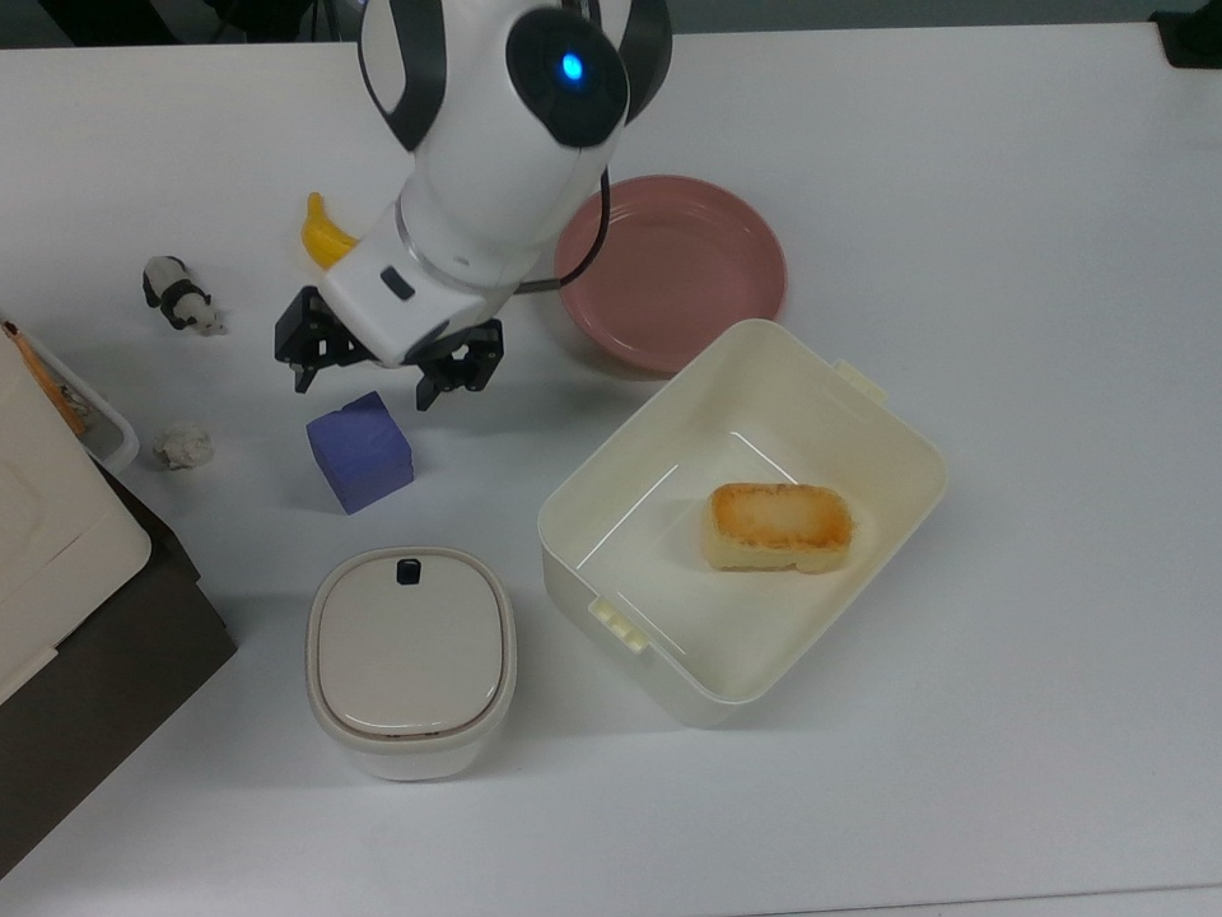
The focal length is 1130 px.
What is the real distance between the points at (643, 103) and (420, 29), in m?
0.149
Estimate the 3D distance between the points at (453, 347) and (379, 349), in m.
0.101
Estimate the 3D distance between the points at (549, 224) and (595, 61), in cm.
8.4
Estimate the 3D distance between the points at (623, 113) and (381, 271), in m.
0.161
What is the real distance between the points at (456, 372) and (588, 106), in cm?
29.7
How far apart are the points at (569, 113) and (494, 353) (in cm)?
25.2
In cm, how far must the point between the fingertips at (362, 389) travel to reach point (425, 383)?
4.7
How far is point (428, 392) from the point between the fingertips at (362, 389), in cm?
4.9
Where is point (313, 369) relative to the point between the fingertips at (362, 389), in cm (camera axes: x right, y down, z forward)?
-2.6, -1.0, -5.5
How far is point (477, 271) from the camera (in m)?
0.624
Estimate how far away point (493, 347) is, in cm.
76.6
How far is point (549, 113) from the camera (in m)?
0.534
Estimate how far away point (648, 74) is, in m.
0.647
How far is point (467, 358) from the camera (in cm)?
81.3
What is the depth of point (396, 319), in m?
0.627
